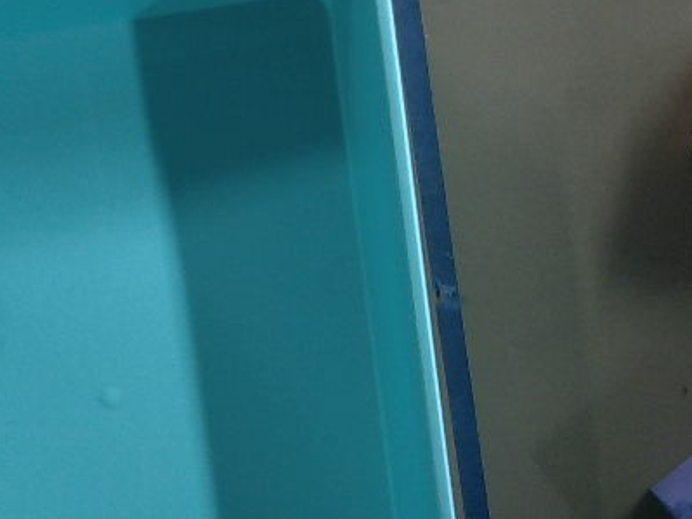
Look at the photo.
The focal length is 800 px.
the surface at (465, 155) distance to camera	33 cm.
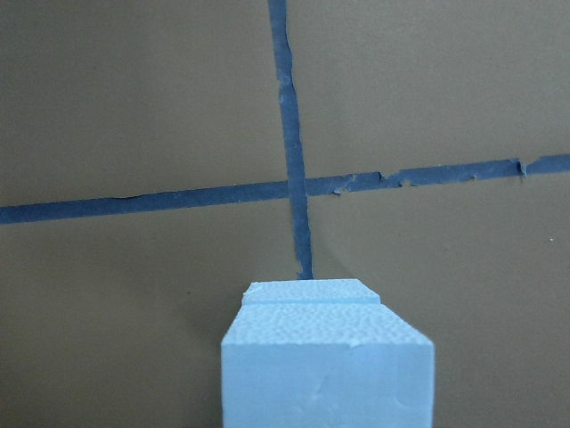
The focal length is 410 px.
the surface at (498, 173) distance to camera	23 cm.
